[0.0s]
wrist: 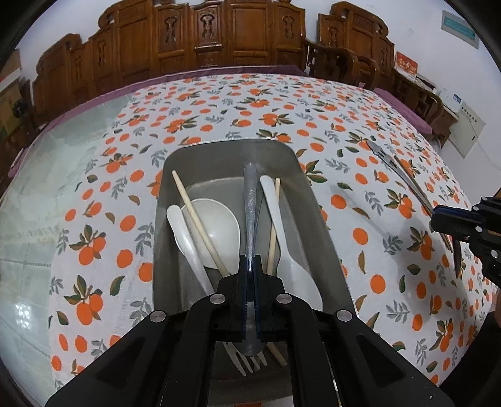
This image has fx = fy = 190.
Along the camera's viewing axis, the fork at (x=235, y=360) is 11.7 centimeters out.
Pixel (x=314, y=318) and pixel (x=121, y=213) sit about 22.1 centimeters from each other.
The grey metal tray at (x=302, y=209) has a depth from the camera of 17.2 centimeters.
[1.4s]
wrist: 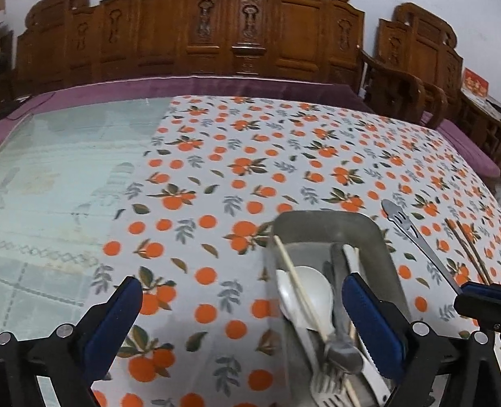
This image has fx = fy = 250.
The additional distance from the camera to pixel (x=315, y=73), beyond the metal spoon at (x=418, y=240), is 81.3 centimeters.
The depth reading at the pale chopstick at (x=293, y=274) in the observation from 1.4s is 22.1 centimeters.
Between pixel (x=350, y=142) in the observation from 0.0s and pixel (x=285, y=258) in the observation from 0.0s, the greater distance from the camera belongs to pixel (x=350, y=142) in the observation from 0.0s.
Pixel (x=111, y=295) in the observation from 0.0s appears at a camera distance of 13.9 centimeters.
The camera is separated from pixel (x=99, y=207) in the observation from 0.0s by 19.4 centimeters.
